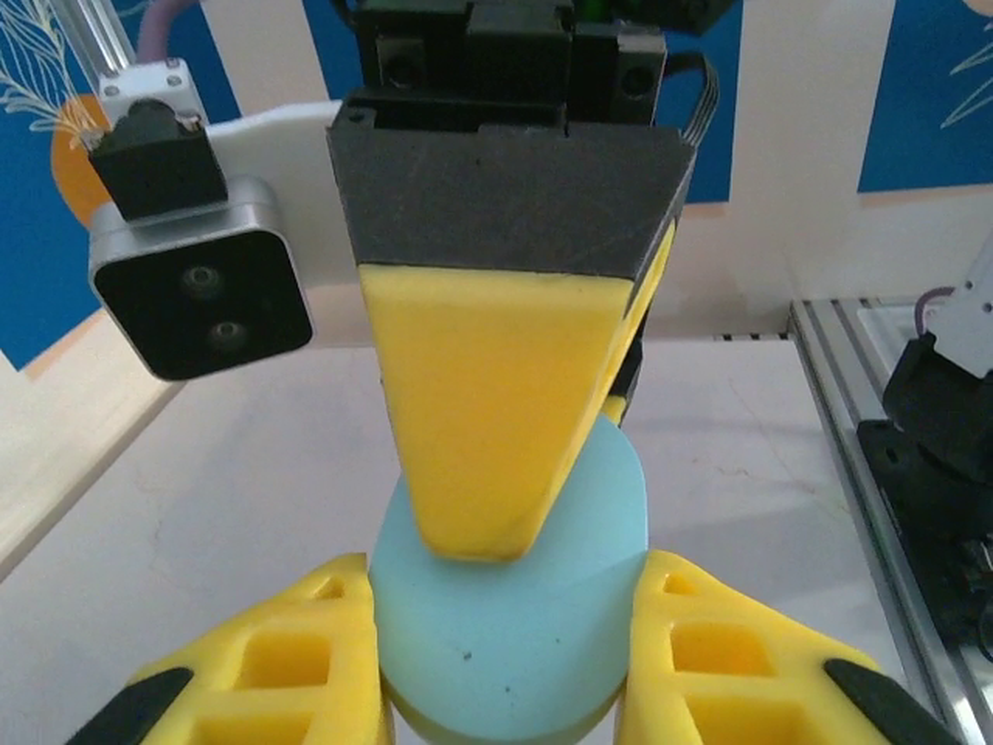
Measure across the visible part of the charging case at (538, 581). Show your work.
True size ≈ 3.6 cm
Opposite edges: (373, 581), (636, 581)
Size in pixels = 636 − 373 = 263 px
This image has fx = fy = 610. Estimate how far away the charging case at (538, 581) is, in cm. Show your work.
Depth = focal length × true size / size in pixels = 610 × 3.6 / 263 = 8.3 cm
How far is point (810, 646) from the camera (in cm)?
6.7
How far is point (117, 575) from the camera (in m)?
0.518
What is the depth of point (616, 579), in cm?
8.3
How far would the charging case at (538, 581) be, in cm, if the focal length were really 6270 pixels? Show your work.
Depth = focal length × true size / size in pixels = 6270 × 3.6 / 263 = 85.8 cm
